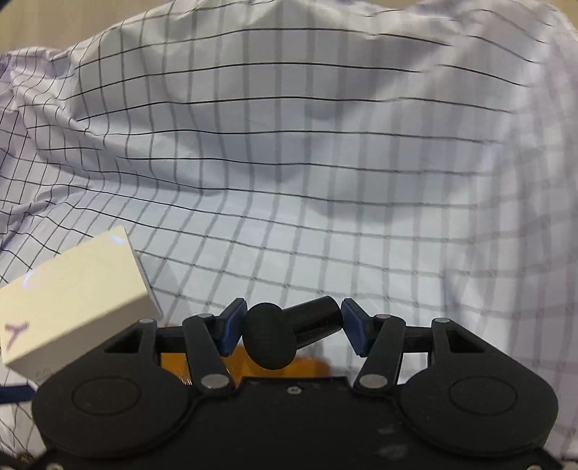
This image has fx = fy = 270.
Need the camera-distance difference: the spot at pixel (424,268) minus the black cylinder at (285,334). No need to be exact. Reply in plain English. Taking the black cylinder at (285,334) as the reference, the spot at pixel (424,268) is farther away by 152 mm.
Need the camera-distance difference: the spot at pixel (163,268) minus the spot at pixel (98,248). No need to be exact. Reply in plain English. Taking the spot at pixel (98,248) as the reference, the spot at pixel (163,268) is farther away by 60 mm.
In the actual world, the spot at pixel (159,139) is how far from the black cylinder at (285,334)? No need to be exact. Reply in plain English. The spot at pixel (159,139) and the black cylinder at (285,334) sit about 300 mm from each other.
Q: distance between the spot at pixel (261,139) and the spot at pixel (418,199)? No need to be exact. Reply in plain English. Taking depth into account, the spot at pixel (261,139) and the spot at pixel (418,199) are 191 mm apart.
